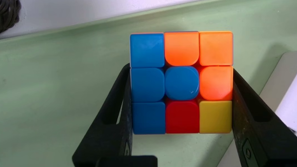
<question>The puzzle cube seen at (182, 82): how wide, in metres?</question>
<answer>0.064 metres.</answer>
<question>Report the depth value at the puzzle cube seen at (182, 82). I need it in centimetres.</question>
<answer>11.3 centimetres.</answer>
